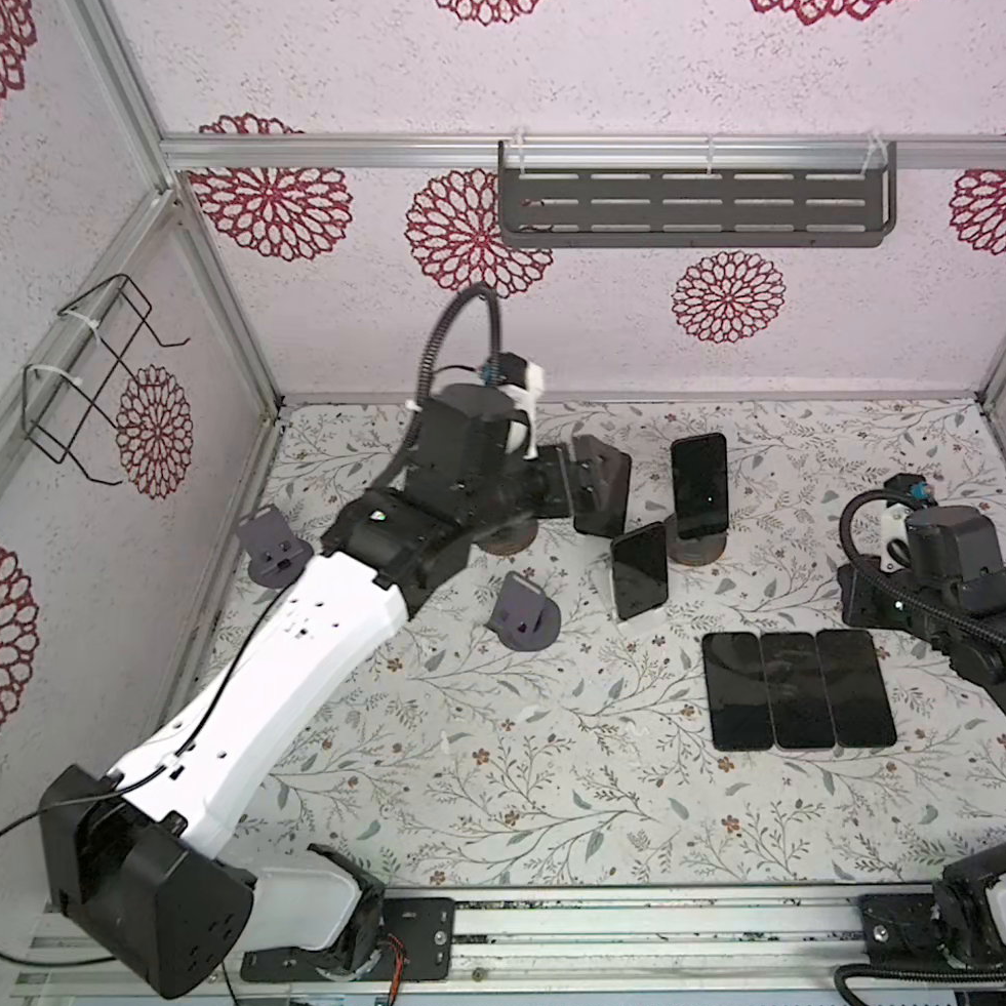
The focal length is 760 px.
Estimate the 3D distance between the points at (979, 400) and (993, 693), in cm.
83.7
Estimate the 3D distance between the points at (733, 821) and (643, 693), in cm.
17.4
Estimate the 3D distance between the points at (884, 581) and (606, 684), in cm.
37.5
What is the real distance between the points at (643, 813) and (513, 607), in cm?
27.3
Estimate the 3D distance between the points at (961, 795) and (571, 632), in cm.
48.1
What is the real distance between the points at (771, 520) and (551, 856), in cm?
53.0
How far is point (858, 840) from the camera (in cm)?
81.8
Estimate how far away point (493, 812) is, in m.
0.835
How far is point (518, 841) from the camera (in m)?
0.819
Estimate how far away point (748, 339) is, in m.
1.212
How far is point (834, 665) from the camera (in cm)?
93.9
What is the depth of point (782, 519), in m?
1.089
